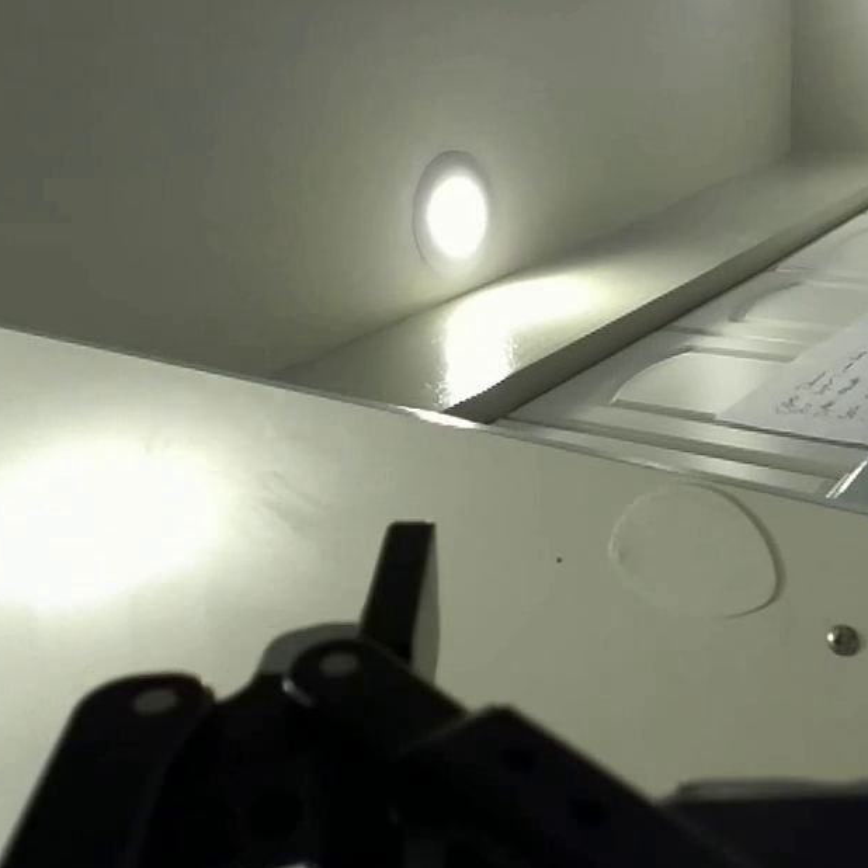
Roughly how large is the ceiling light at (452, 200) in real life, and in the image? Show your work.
Physical span: about 17.1 cm
Edges: (452, 152), (452, 266)
Apparent span = 266 - 152 = 114 px
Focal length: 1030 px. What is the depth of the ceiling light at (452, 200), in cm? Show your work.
Distance = focal length * physical span / apparent span = 1030 * 17.1 / 114 = 154.5 cm
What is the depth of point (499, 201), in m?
1.646
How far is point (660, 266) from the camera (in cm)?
164.7
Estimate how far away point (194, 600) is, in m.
0.430
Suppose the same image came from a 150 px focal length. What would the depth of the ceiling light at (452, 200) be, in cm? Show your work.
Distance = focal length * physical span / apparent span = 150 * 17.1 / 114 = 22.5 cm
